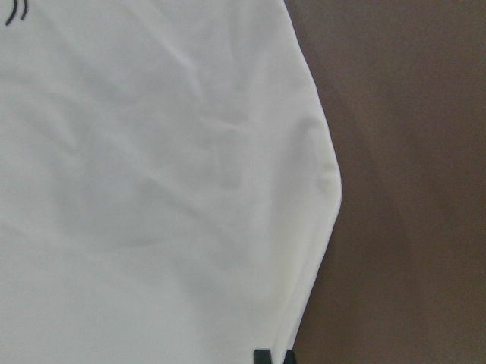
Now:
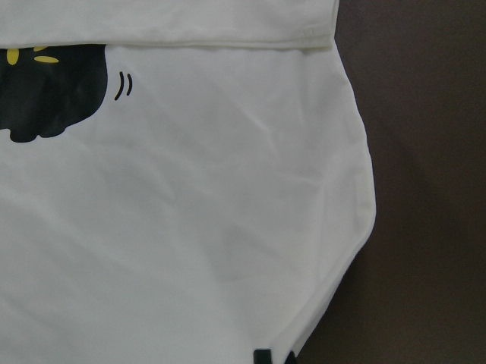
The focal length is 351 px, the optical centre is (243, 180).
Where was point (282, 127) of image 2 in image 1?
[209, 63]
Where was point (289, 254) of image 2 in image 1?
[213, 214]
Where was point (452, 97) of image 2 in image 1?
[404, 35]
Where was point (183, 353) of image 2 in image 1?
[84, 332]
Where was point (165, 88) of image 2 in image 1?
[69, 12]
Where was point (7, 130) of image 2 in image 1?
out of view
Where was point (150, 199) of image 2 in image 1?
[48, 148]
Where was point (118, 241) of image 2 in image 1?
[6, 199]
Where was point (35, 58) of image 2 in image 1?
out of view
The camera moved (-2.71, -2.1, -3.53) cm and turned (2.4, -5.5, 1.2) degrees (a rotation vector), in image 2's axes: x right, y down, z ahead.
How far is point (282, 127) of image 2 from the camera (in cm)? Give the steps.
In image 1: (209, 63)
Lens distortion: small
Without the rotation = (209, 63) rotated by (-2.4, 5.5, -1.2) degrees = (241, 80)
Shift in y = 80 - 127 = -47 px
Pixels from centre = 80 - 180 = -100 px
Depth = (focal length * move down - pixels from centre * move ahead) / shift = (351 * (-2.1) - (-100) * (-3.53)) / (-47) = (-737.1 - 353) / (-47) = -1090.1 / (-47) = 23.2 cm
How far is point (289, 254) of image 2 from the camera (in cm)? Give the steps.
In image 1: (213, 214)
Lens distortion: small
Without the rotation = (213, 214) rotated by (-2.4, 5.5, -1.2) degrees = (248, 229)
Shift in x = 248 - 289 = -41 px
Pixels from centre = 248 - 243 = 5 px
Depth = (focal length * move right - pixels from centre * move ahead) / shift = (351 * (-2.71) - 5 * (-3.53)) / (-41) = (-951.21 - (-17.65)) / (-41) = -933.56 / (-41) = 22.8 cm
